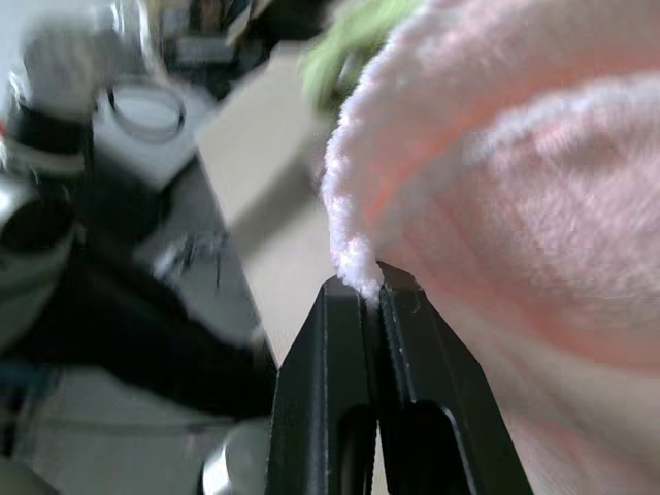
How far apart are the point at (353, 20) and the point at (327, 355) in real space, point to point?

approx. 36 cm

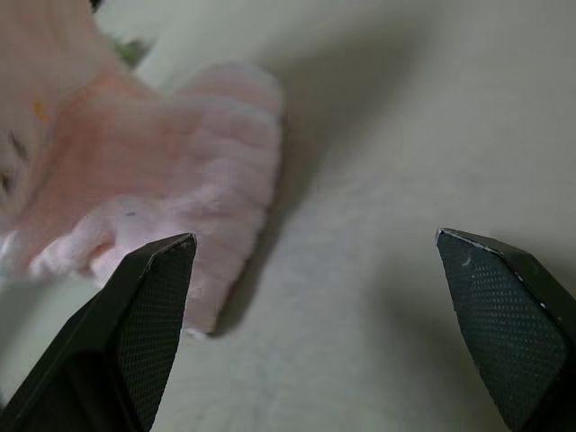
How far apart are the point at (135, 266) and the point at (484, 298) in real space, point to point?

approx. 7 cm

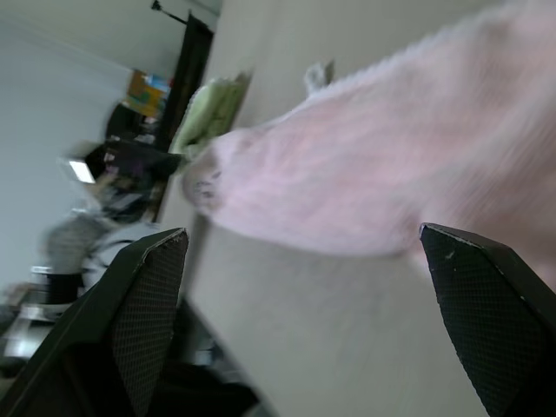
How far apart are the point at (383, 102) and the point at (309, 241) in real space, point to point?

approx. 9 cm

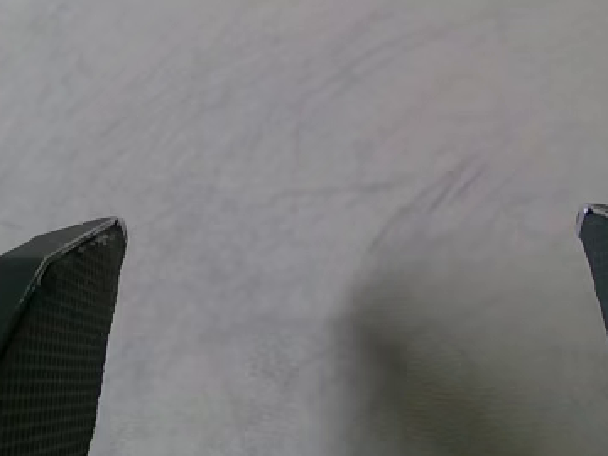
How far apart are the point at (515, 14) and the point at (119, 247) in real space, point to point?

approx. 9 cm

